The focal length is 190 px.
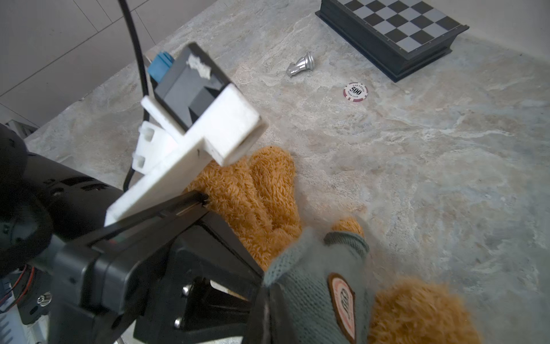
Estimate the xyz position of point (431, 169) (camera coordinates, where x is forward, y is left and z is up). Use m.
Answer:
(0.274, -0.236, 0.021)

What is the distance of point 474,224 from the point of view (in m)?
0.24

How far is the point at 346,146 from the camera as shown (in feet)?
0.99

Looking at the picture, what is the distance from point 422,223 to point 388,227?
4.2cm

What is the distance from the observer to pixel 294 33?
0.42 metres

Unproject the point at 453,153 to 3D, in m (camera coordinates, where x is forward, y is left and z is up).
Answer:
(0.279, -0.271, 0.043)

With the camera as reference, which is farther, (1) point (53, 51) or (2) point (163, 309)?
(1) point (53, 51)

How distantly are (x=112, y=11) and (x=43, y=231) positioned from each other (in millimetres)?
559

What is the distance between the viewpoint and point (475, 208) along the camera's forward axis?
0.814 ft

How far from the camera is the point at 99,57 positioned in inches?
18.13

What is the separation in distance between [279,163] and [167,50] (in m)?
0.42

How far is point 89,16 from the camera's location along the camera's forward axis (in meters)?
0.42

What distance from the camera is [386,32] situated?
33.4 cm

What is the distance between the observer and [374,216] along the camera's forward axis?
259 millimetres

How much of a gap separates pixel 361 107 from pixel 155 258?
1.163 feet

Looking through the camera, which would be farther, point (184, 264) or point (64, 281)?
point (184, 264)

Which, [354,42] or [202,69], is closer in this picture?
[202,69]

